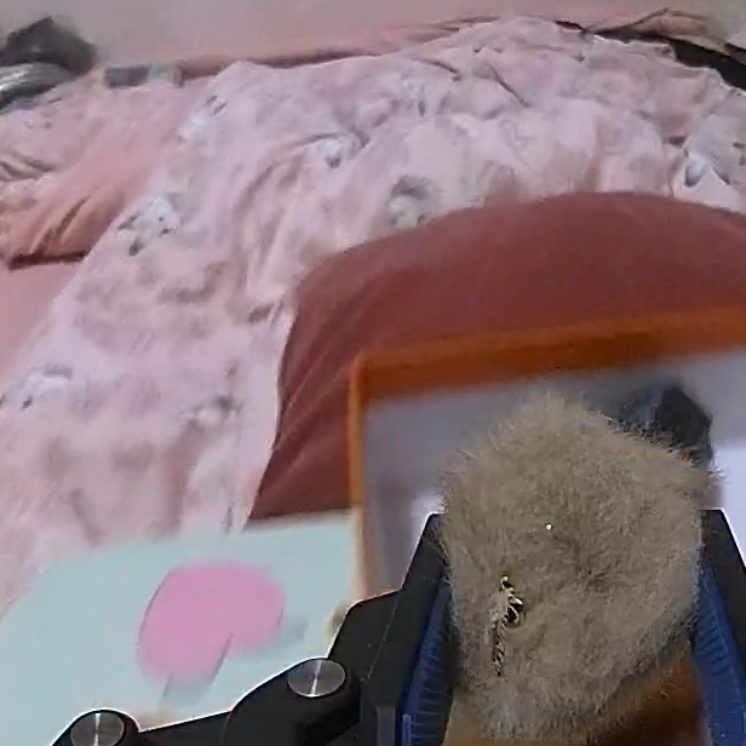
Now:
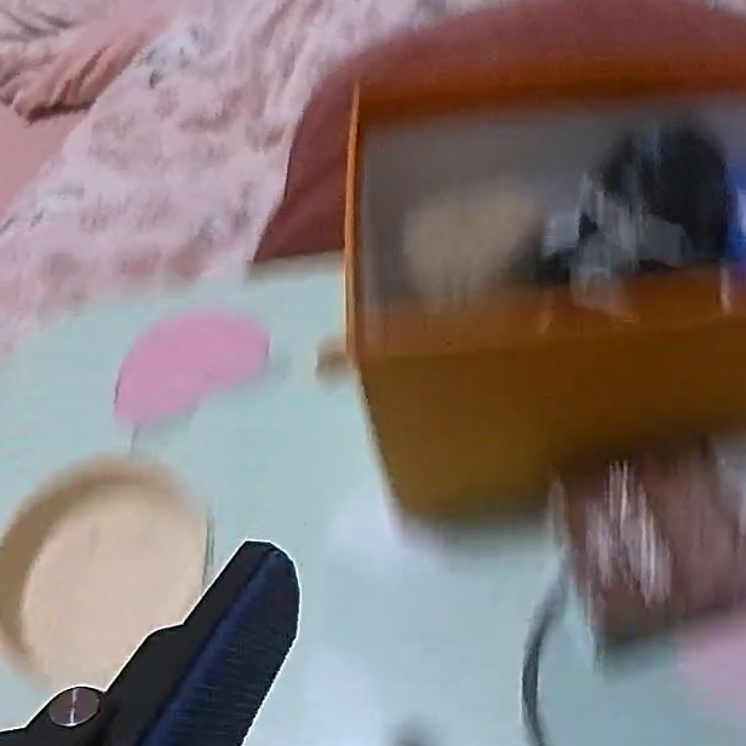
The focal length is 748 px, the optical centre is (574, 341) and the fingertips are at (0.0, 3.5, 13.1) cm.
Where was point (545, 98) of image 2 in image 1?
[538, 372]
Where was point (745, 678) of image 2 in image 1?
out of view
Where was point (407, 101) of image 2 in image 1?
[406, 369]
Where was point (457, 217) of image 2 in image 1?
[459, 494]
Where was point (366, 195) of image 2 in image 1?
[370, 468]
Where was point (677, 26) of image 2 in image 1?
[655, 251]
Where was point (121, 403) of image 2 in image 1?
[146, 653]
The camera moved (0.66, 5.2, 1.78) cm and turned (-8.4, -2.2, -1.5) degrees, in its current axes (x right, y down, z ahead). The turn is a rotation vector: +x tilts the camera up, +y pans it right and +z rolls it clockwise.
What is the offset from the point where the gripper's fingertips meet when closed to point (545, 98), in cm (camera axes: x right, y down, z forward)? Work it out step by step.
In image 1: (538, 372)
Lens distortion: small
With the camera's turn undone = (538, 372) rotated by (8.4, 2.2, 1.5) degrees = (567, 261)
Parallax in y = 261 - 98 = 163 px
Pixels from centre = 261 - 341 = -80 px
Depth = (focal length × move down - pixels from centre × move ahead) / parallax = (748 × 5.2 - (-80) × 1.78) / 163 = (3889.6 - (-142.4)) / 163 = 4032 / 163 = 24.7 cm
Right of the camera ≈ -1.0 cm
Down from the camera ≈ -8.3 cm
From the fingertips = (right, down, depth) - fingertips = (-1.0, -8.3, 24.7) - (0.0, 3.5, 13.1) = (-1.0, -11.8, 11.6) cm
Is that point where the fingertips would close? no
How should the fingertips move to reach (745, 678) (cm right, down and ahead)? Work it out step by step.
In image 1: out of view, so can't triangulate
Depth ≈ 15.9 cm
Right of the camera ≈ 4.0 cm
Down from the camera ≈ 7.9 cm
From the fingertips = (right, down, depth) - fingertips = (4.0, 7.9, 15.9) - (0.0, 3.5, 13.1) = (4.0, 4.4, 2.8) cm
Is that point where the fingertips would close? no
